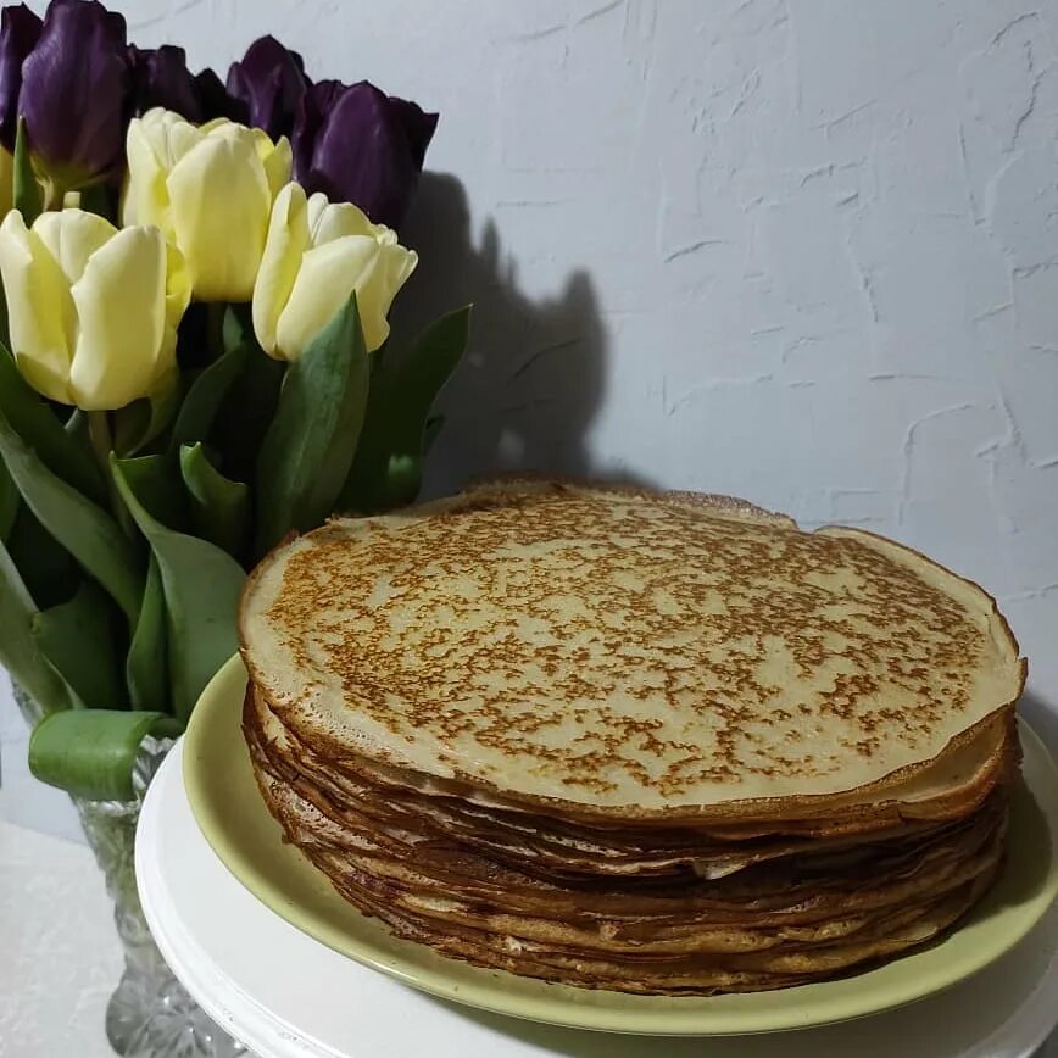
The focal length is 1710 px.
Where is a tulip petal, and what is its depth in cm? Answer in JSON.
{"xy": [118, 321], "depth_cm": 51.0}
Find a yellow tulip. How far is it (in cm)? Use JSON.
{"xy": [205, 195], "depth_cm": 52.8}
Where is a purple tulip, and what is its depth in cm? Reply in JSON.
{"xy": [361, 148], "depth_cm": 56.3}
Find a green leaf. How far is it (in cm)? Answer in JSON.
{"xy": [312, 430], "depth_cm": 55.2}
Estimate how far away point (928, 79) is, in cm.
53.1
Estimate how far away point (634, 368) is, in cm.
60.0
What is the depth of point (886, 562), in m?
0.543
